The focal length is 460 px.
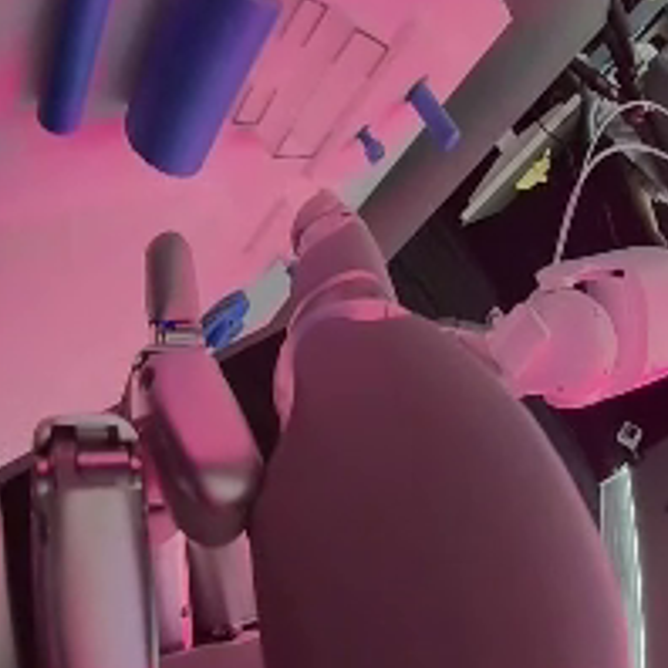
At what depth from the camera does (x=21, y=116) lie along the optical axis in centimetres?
11.5

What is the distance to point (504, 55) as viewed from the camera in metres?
0.414

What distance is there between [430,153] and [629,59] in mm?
518

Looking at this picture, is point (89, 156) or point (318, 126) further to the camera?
point (318, 126)

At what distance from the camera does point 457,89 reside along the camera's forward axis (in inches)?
15.45

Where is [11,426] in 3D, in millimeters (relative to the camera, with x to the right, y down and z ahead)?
(-220, 49, 258)

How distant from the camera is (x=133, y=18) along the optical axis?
12.3 cm

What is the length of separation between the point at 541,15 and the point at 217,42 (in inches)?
16.18

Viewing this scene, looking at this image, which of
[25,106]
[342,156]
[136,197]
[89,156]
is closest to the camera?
[25,106]

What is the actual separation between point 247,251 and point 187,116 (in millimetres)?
206

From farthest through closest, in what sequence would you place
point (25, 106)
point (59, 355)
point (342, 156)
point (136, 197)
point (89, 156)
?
point (342, 156), point (59, 355), point (136, 197), point (89, 156), point (25, 106)

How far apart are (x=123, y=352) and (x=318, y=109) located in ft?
0.660

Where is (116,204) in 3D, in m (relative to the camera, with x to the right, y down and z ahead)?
(-0.096, -0.048, 0.186)

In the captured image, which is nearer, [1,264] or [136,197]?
[1,264]

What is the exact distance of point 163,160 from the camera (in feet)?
0.464

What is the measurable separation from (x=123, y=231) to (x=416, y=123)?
10.48 inches

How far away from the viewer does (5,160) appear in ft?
0.397

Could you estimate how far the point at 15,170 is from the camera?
127 millimetres

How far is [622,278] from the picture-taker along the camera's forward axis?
0.403 meters

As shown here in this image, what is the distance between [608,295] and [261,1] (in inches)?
15.94

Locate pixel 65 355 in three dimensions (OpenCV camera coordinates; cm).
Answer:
(-16.4, 0.9, 24.8)

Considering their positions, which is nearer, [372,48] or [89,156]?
[89,156]

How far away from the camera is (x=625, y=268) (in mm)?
404
